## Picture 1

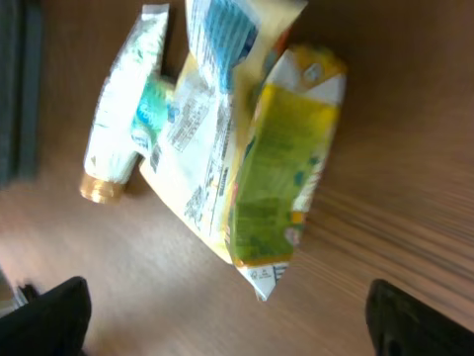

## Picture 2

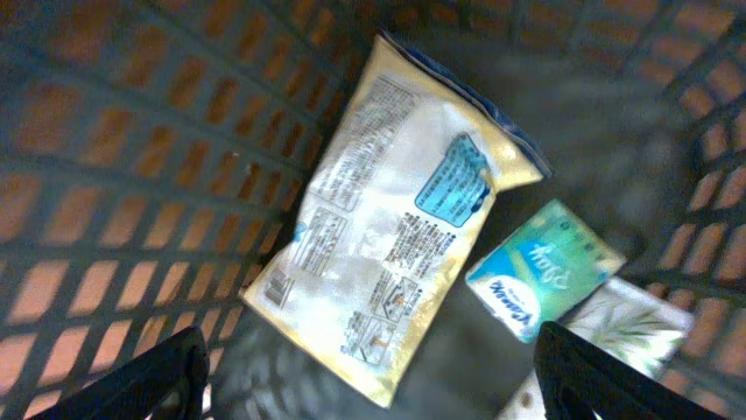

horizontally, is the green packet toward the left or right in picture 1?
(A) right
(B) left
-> (B) left
